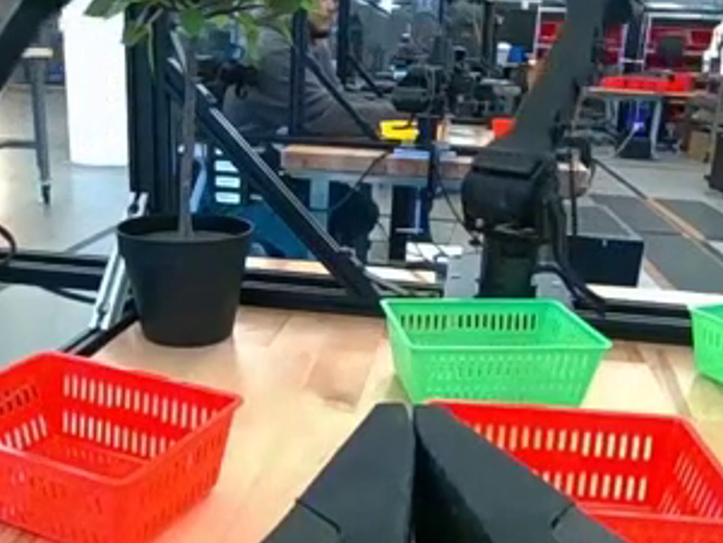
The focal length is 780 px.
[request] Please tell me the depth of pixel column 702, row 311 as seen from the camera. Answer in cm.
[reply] 66.4cm
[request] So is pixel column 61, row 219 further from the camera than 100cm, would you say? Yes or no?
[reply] Yes
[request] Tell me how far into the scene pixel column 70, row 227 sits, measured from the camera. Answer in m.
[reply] 2.877m
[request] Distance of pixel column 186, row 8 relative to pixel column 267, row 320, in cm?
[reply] 29.6cm
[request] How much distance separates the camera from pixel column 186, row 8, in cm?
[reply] 55.8cm
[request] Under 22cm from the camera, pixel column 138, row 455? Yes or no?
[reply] No
